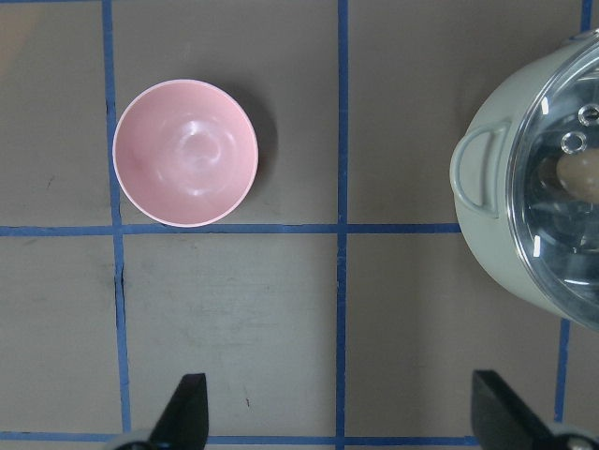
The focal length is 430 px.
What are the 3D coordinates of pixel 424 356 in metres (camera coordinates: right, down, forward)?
(0.130, 0.142, 0.466)

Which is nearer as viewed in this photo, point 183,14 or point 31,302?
point 183,14

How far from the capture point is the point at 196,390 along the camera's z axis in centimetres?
13.3

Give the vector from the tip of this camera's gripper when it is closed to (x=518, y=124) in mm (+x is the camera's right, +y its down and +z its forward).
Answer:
(145, -131, 155)

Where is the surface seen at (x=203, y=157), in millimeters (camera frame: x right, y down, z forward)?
(-102, -68, 444)

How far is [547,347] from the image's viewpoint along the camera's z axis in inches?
18.15

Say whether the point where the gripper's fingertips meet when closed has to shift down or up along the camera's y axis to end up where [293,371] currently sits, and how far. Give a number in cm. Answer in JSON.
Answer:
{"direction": "down", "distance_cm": 10.2}

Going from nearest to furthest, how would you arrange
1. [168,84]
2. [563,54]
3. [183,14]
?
[563,54]
[168,84]
[183,14]

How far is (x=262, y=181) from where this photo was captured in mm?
451

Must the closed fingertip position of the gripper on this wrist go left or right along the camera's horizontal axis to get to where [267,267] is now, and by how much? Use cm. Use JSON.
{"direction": "left", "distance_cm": 5.0}

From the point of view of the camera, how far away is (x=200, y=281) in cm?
46.4

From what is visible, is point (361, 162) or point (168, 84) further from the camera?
point (361, 162)

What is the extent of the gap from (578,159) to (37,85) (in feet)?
1.727

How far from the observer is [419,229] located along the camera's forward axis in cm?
45.2

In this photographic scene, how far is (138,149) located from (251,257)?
0.511ft

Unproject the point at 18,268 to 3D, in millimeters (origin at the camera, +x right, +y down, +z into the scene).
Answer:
(-309, 48, 468)

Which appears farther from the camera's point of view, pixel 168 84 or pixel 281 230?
pixel 281 230

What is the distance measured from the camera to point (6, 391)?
1.585 ft

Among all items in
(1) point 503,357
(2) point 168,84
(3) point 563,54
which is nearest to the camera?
(3) point 563,54

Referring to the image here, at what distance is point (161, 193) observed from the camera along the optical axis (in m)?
0.434

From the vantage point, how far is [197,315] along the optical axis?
46.8cm

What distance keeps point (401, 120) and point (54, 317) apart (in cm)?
42.6

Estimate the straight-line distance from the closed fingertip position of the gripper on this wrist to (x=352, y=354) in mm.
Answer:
321

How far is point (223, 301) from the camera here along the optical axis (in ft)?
1.527

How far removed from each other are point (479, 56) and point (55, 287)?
0.505 m

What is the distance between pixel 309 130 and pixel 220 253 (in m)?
0.159

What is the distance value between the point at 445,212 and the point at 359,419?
0.243m
